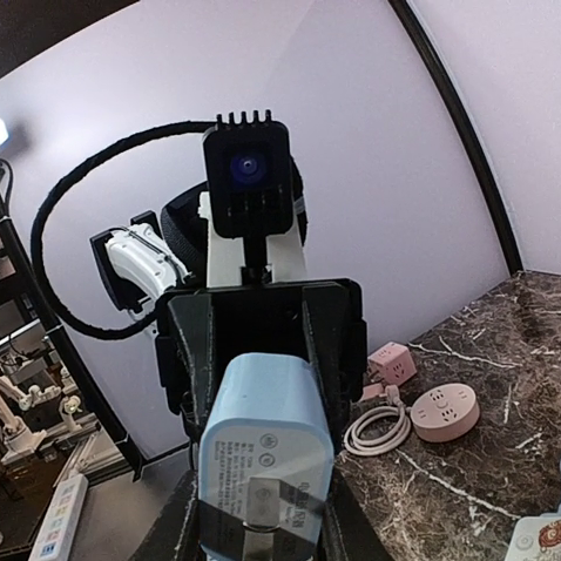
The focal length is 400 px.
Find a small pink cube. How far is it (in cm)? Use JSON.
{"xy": [392, 364], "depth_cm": 66.7}
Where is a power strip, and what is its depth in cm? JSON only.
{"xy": [53, 545], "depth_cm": 56.0}
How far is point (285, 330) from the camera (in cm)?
18.5
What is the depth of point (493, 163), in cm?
80.5
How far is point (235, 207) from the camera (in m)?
0.171
